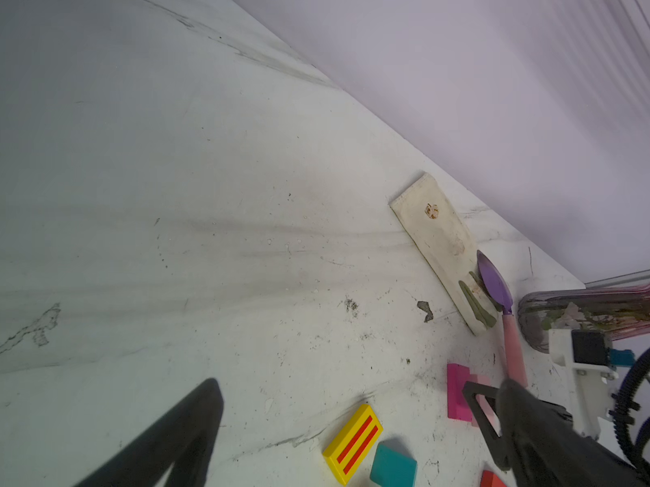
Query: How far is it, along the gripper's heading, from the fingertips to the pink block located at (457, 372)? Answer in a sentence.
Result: Along the tool axis, the pink block located at (457, 372) sits beyond the tool tip by 7.3 inches.
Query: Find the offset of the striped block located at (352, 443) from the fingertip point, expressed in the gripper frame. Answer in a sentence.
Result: Relative to the gripper's fingertips, the striped block located at (352, 443) is positioned 0.3 inches to the left, 7.3 inches down and 3.5 inches forward.
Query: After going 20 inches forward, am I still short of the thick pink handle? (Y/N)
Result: N
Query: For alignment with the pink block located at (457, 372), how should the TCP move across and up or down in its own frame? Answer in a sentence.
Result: To line the gripper up with the pink block located at (457, 372) in its own frame, it should move 5.0 inches to the right and 8.6 inches down.
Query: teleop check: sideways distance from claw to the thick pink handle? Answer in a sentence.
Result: The TCP must translate sideways to align with the thick pink handle, by 9.4 inches to the right.
